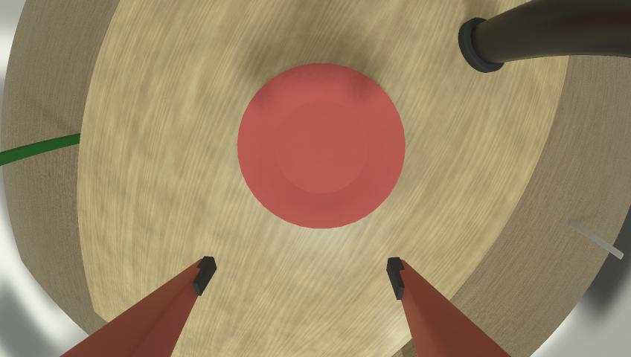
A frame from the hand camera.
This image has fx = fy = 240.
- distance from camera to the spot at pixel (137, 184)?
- 14.0 in
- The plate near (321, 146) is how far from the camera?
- 12.8 in
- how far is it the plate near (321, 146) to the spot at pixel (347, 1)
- 8.6 in
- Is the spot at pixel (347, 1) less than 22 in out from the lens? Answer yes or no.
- yes
